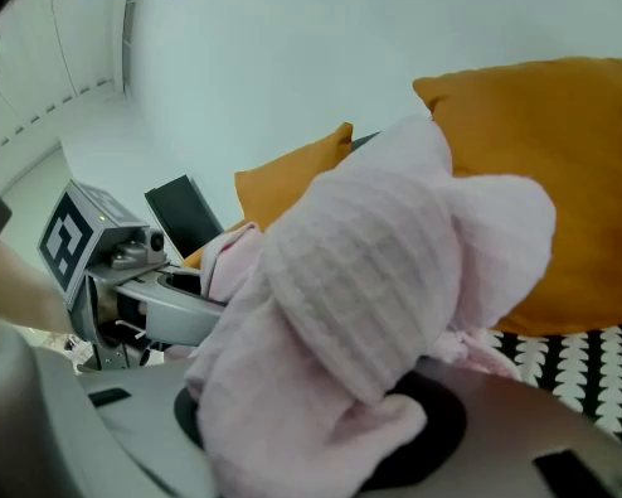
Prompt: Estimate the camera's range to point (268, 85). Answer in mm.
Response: 651 millimeters.

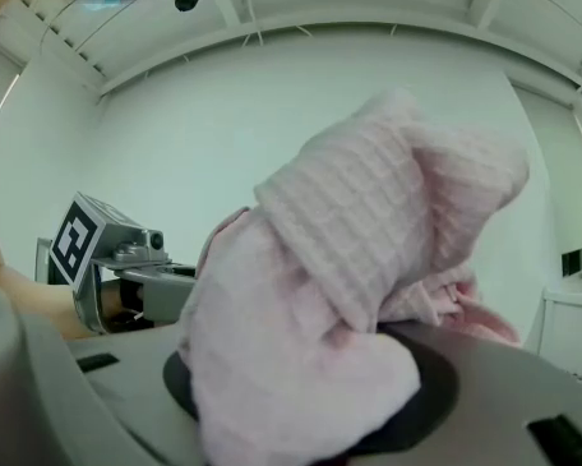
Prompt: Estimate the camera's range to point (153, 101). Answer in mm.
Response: 1211 millimeters.

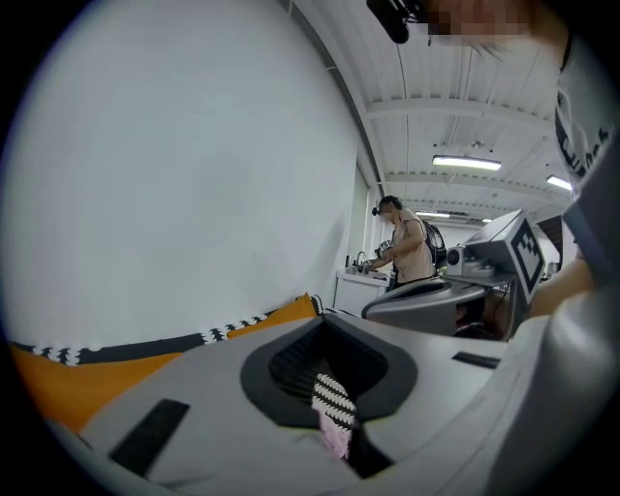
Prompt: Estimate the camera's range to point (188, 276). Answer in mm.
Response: 369 millimeters.

